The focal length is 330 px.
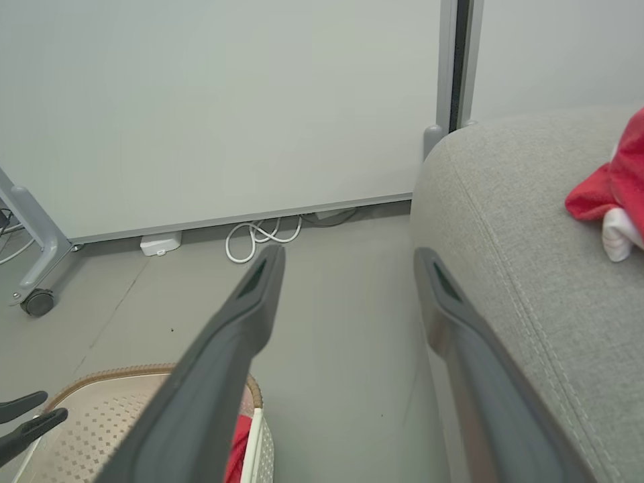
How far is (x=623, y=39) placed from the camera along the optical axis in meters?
0.544

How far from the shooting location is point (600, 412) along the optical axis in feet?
0.473

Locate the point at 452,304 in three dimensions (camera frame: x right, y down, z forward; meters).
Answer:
(0.032, 0.016, 0.077)

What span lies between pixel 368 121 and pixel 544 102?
14.67 inches

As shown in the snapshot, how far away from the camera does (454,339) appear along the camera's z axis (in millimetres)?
71

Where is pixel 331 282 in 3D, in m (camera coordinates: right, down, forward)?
(0.021, 0.088, 0.711)

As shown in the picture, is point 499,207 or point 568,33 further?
point 568,33

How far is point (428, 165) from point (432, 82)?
293mm

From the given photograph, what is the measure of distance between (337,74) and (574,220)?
0.521 metres

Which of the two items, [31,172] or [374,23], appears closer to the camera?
[374,23]

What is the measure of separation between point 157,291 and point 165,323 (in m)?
0.109

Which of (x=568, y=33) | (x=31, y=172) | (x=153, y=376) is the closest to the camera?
(x=153, y=376)

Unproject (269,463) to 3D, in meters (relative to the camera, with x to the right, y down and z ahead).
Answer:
(-0.063, 0.267, 0.395)

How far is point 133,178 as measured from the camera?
0.769 meters

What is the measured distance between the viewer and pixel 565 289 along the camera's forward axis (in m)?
0.192

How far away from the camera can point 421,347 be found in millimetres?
555

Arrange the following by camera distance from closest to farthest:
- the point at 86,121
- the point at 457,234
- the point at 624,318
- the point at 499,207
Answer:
the point at 624,318
the point at 499,207
the point at 457,234
the point at 86,121

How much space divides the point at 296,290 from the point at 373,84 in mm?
449

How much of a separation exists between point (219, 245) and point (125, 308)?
251 millimetres

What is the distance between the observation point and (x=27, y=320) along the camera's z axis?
78.4 centimetres

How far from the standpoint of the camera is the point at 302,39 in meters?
0.581

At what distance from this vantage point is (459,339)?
0.230 feet
